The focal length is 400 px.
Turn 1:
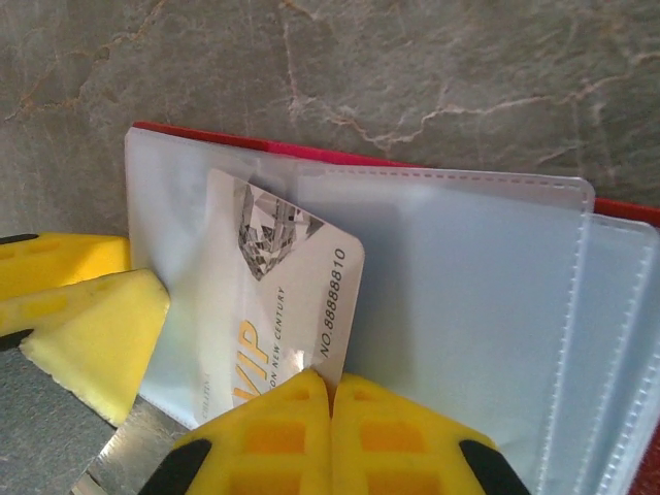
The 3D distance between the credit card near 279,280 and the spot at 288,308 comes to 0.7cm.
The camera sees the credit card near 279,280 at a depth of 9.2cm.
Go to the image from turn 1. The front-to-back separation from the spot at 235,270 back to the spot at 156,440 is 6.5cm.
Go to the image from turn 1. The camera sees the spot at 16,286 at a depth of 12.4cm.
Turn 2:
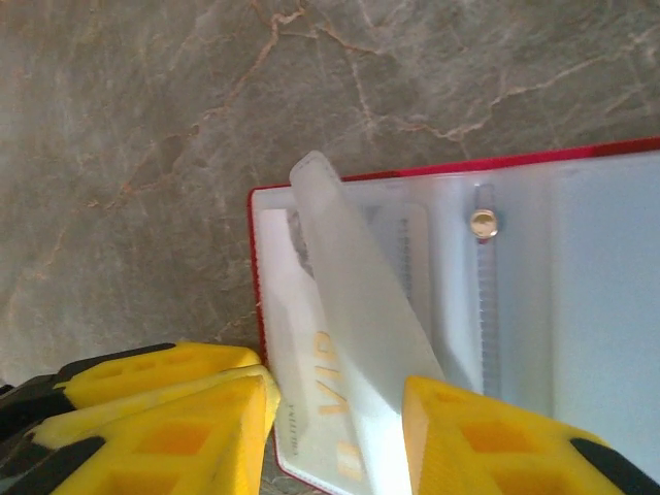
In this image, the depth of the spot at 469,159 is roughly 9.9cm.
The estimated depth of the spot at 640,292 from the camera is 7.3cm.
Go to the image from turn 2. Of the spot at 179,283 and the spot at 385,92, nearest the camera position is the spot at 385,92.
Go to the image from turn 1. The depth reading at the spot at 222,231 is 10.5cm.
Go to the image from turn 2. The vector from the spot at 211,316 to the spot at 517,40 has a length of 14.6cm.
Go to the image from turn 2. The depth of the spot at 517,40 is 9.0cm.
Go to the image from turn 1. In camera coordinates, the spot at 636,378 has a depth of 6.4cm.
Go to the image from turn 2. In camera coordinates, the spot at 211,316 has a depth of 17.1cm.
